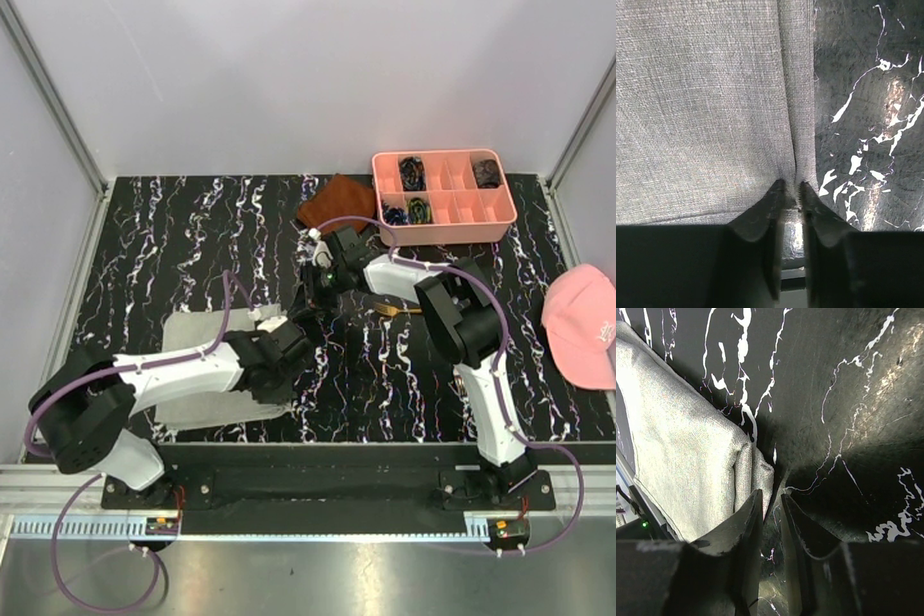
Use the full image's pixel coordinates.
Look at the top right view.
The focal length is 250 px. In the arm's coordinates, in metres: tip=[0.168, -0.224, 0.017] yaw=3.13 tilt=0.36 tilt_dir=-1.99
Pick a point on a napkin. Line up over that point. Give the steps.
Napkin: pixel (687, 108)
Spot straight below the gripper: (792, 182)
Gap right in the picture ≈ -0.052 m
Gap up in the picture ≈ 0.049 m
Picture right, in the arm's axes = (cos(yaw), sin(yaw)) = (cos(3.13), sin(3.13)) = (-1.000, 0.012)
Picture up, in the arm's axes = (-sin(yaw), cos(yaw)) = (-0.012, -1.000)
Move = gap right * picture right + gap up * picture up = -0.052 * (-1.000, 0.012) + 0.049 * (-0.012, -1.000) = (0.051, -0.050) m
New position = tip + move = (0.168, -0.224) + (0.051, -0.050) = (0.219, -0.274) m
Length of the move = sqrt(0.051^2 + (-0.050)^2) = 0.071 m
Already lined up (within 0.02 m)? 0.071 >= 0.02, so no
